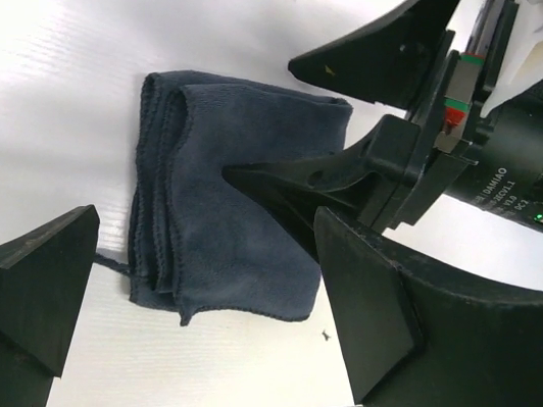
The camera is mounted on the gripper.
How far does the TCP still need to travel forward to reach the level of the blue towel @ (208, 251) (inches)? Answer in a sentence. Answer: I'd say 1.5 in.
